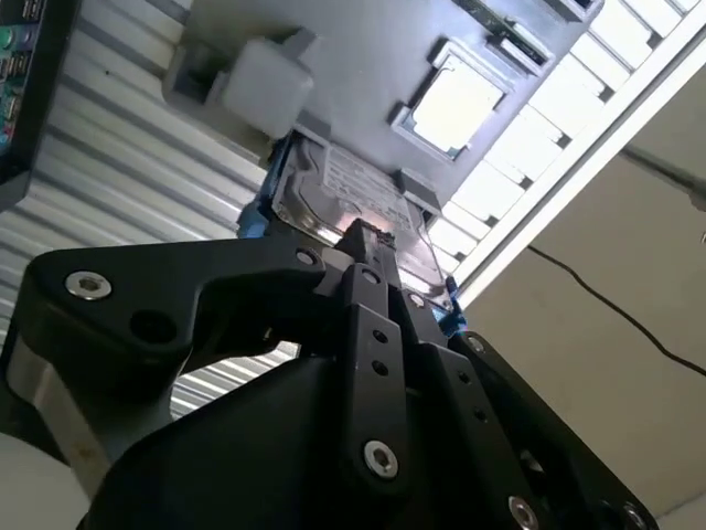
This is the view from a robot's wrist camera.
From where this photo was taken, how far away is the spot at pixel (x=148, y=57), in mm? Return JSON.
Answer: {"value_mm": 286}
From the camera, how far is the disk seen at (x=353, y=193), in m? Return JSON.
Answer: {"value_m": 0.242}
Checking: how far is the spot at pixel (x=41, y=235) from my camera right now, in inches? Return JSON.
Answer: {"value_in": 14.0}
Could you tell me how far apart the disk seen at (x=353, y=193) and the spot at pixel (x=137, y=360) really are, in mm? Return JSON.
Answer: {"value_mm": 190}
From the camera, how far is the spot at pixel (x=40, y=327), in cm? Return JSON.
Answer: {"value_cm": 6.3}
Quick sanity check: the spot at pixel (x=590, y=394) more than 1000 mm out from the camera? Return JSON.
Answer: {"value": true}
